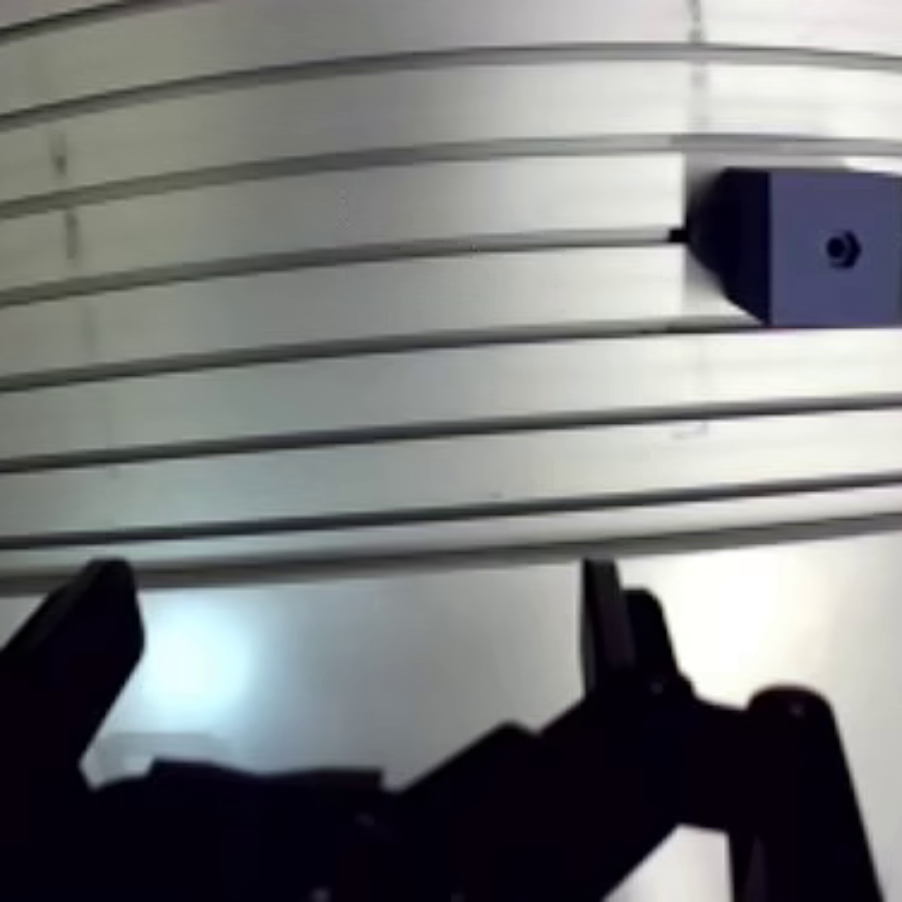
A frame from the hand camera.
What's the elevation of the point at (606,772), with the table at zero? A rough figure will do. Its height is 397 mm.
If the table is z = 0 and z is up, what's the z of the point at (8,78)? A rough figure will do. Its height is 0 mm.
